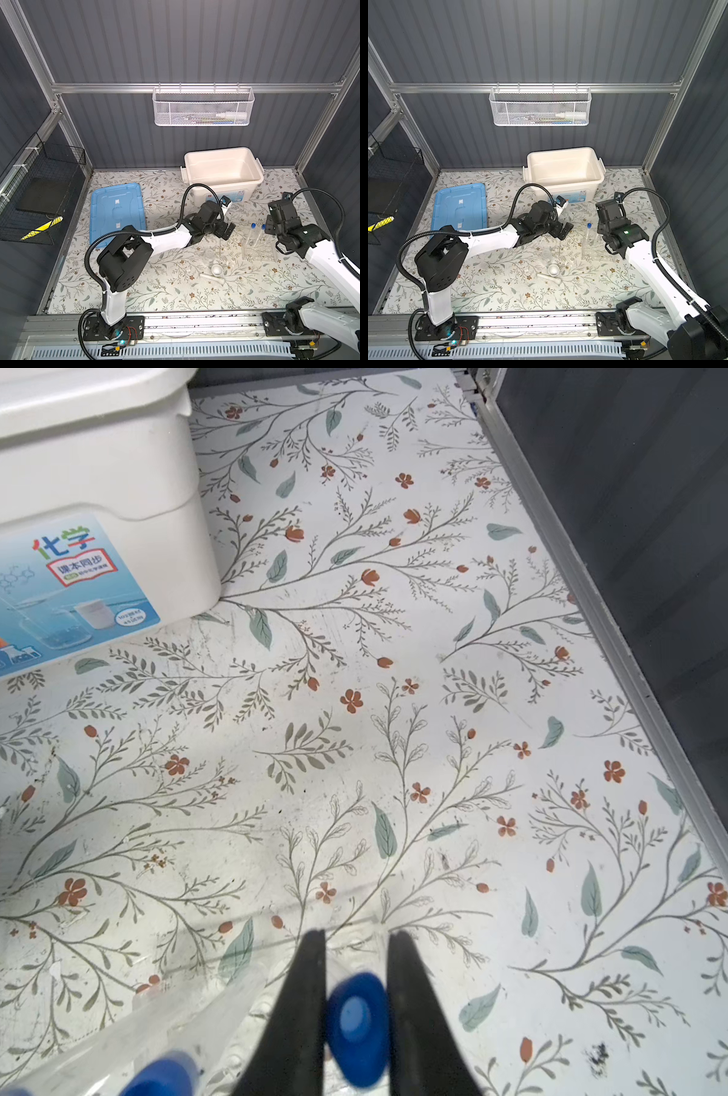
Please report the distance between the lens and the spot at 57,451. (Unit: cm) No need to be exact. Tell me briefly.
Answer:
Around 16 centimetres.
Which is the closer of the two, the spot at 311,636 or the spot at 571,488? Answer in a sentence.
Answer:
The spot at 311,636 is the nearer one.
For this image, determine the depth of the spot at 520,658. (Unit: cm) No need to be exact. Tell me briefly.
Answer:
Roughly 32 centimetres from the viewpoint.
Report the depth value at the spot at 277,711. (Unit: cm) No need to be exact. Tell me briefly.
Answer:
29 centimetres.
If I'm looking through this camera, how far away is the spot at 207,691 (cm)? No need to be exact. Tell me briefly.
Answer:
Approximately 29 centimetres.
